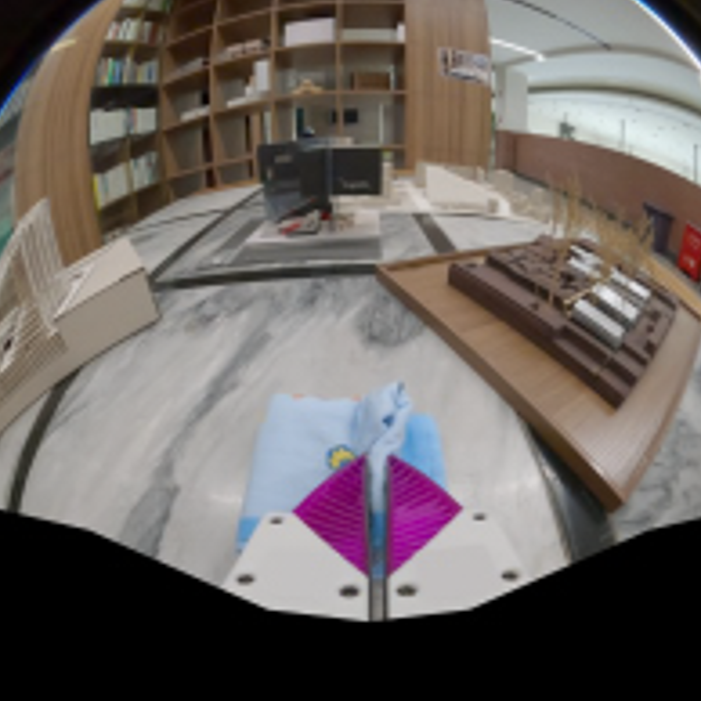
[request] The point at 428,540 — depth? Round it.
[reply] 8 cm.
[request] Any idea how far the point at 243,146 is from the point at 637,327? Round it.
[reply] 349 cm.
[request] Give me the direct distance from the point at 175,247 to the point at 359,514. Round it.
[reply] 82 cm.
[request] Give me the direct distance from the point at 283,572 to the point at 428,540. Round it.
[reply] 4 cm.
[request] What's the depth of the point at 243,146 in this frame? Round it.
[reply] 265 cm.
